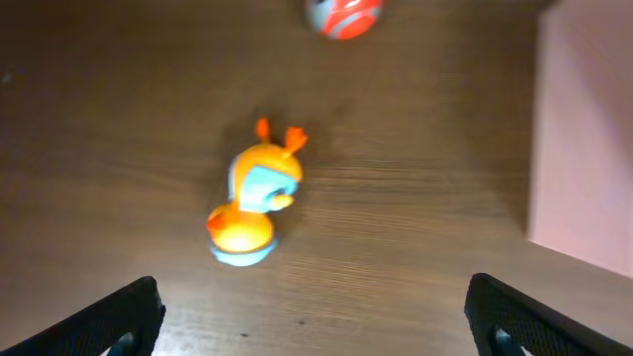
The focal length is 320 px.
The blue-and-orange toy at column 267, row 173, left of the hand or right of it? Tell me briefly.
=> Left, no doubt.
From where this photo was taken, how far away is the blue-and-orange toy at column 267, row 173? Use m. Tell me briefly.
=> Roughly 0.245 m.
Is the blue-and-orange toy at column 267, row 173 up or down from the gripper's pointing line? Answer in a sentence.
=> It's down.
